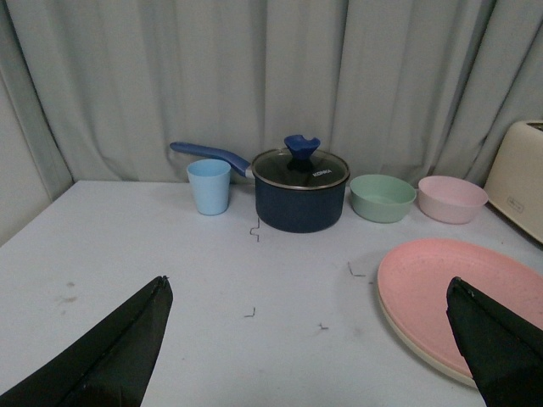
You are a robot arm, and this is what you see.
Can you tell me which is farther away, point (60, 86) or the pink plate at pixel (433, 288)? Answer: point (60, 86)
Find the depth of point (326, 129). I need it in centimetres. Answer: 64.0
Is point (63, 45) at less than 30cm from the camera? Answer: No.
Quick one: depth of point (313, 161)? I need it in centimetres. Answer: 60.0
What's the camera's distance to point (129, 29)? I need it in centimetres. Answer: 52.6
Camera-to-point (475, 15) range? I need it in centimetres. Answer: 52.6
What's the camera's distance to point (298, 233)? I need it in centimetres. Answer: 58.0
